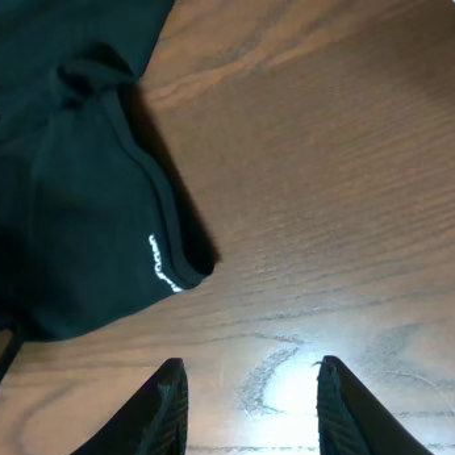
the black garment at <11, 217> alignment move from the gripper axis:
Left: 19.8 cm, then down: 6.0 cm.
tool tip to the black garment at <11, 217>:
32.4 cm.
